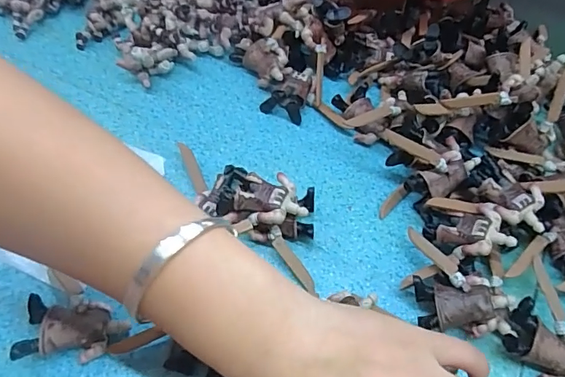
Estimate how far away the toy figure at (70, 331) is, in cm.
28.0
